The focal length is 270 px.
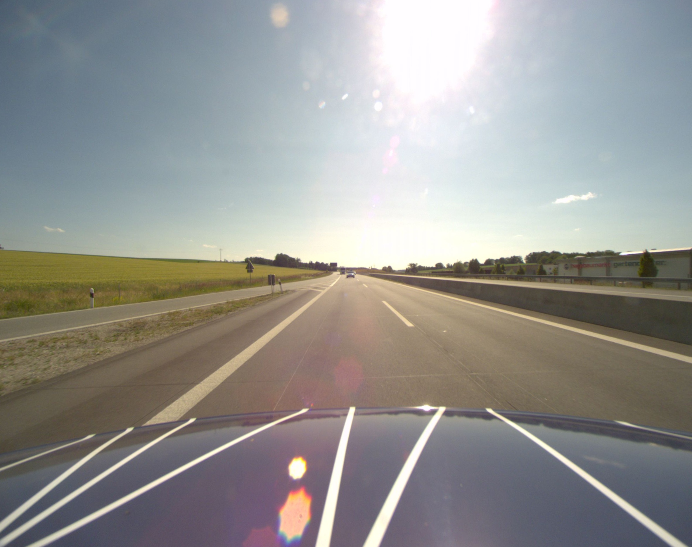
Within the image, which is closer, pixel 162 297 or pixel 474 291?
pixel 474 291

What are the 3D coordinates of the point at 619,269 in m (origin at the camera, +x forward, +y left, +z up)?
(59.94, -63.33, 0.87)

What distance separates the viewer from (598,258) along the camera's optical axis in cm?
6453

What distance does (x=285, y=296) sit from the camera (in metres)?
18.1

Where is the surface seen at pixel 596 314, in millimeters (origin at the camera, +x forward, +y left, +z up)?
(6688, -6455, -1056)

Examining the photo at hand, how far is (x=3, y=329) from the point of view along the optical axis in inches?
356

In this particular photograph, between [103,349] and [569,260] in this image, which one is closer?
[103,349]

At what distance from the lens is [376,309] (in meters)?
11.1

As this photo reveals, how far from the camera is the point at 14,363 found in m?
5.32

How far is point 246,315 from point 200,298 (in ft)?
35.1

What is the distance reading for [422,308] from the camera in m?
11.1

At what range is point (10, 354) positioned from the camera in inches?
231

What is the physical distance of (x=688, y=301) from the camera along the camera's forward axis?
11.7 metres

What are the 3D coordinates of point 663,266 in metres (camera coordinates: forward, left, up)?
(51.17, -63.06, 1.31)

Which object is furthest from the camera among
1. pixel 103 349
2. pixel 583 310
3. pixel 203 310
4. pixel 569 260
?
pixel 569 260

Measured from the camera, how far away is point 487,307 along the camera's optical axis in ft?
34.8

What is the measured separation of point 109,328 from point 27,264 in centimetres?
7467

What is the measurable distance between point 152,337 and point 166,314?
15.0 ft

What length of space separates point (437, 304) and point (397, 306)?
71.6 inches

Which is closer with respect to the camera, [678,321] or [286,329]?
[678,321]

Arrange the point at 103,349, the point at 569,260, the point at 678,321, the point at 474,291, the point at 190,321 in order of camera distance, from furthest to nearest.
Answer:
the point at 569,260, the point at 474,291, the point at 190,321, the point at 103,349, the point at 678,321

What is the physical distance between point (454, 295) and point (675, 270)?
6552 cm

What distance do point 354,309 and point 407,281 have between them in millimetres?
19170
